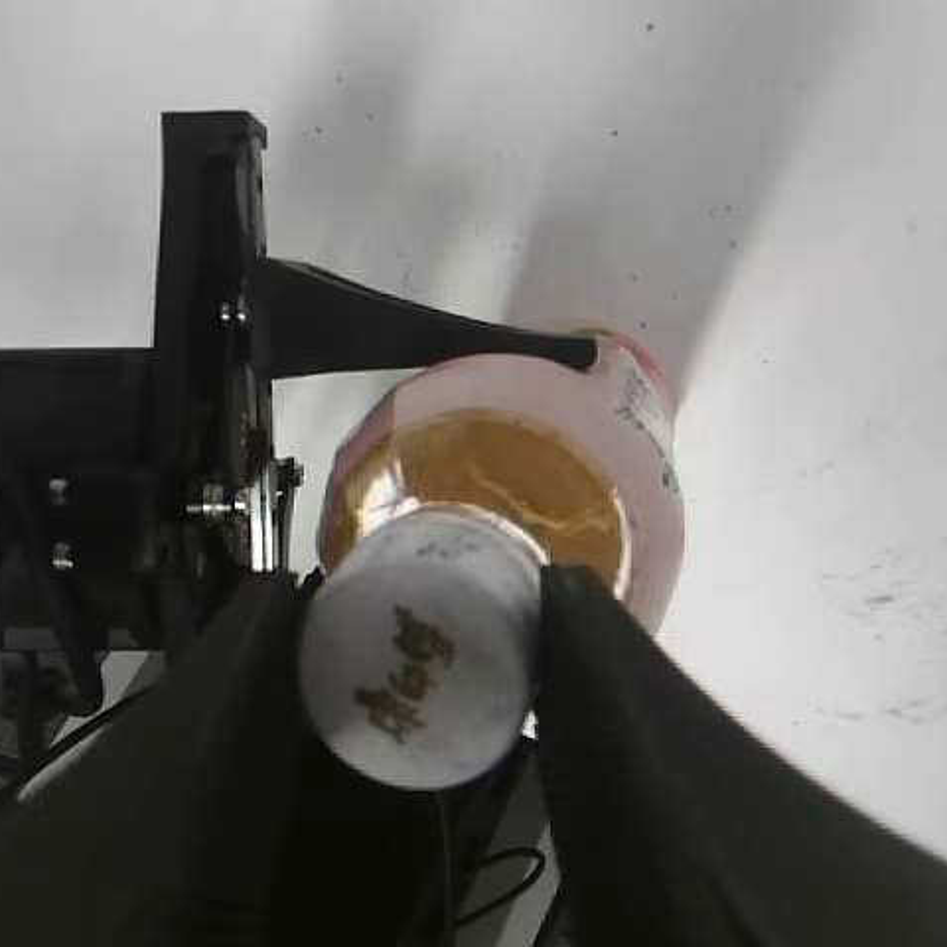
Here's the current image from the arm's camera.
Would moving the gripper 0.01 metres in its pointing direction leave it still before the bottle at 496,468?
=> yes
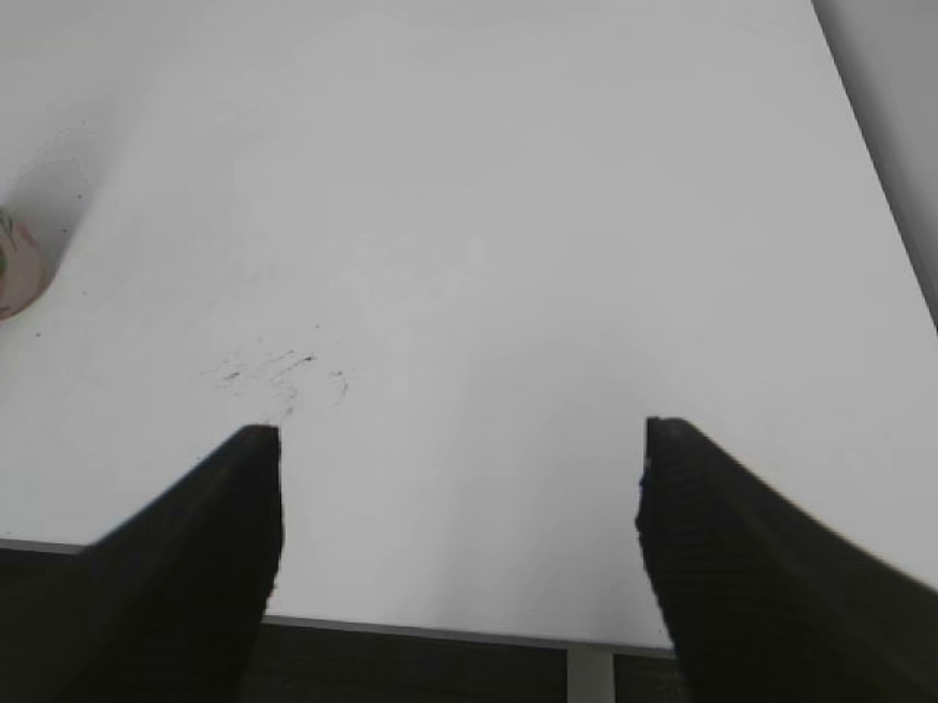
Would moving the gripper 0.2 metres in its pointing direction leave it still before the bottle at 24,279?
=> yes
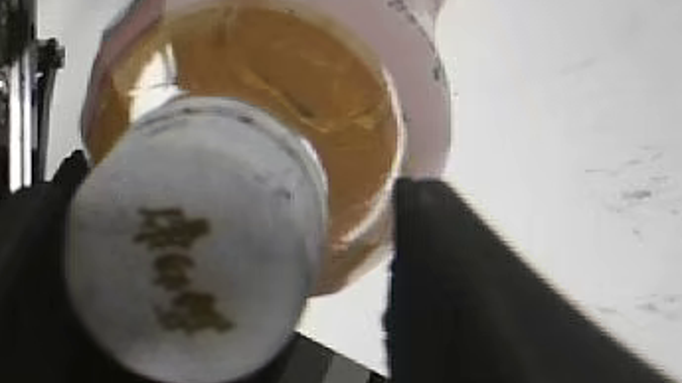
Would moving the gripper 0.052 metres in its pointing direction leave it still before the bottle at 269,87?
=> no
